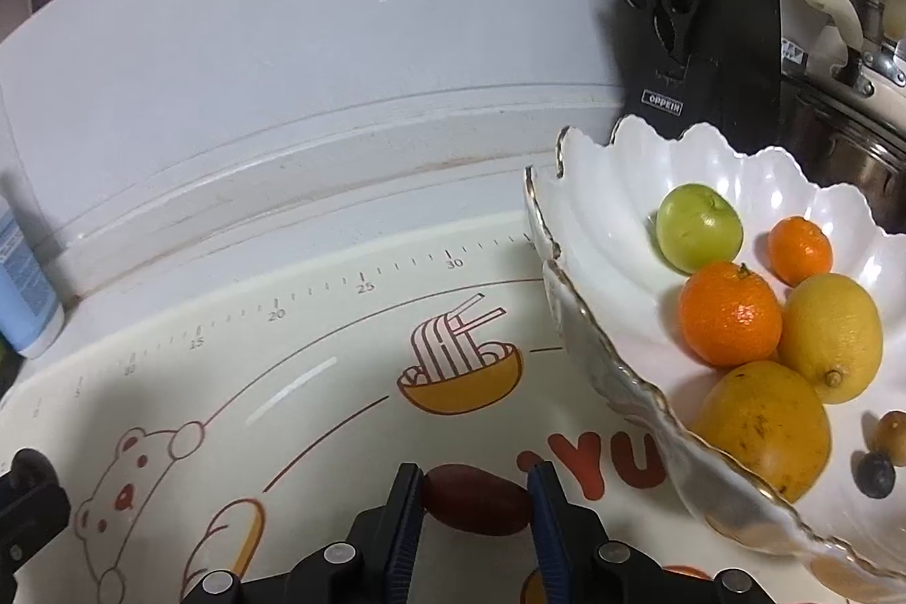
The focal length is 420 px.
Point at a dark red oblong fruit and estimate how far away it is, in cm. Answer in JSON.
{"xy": [470, 499], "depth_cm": 11.2}
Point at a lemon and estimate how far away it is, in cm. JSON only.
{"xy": [830, 341], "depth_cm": 11.5}
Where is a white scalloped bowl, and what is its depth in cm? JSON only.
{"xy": [624, 270], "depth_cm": 19.1}
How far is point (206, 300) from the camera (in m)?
0.210
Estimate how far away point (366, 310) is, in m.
0.198
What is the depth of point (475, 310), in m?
0.197
